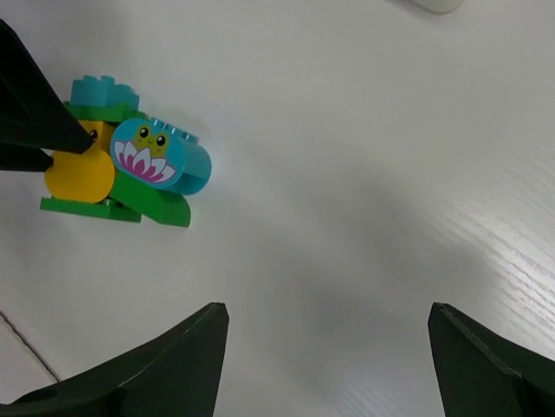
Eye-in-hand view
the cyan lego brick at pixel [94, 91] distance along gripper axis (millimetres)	204
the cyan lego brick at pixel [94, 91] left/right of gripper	left
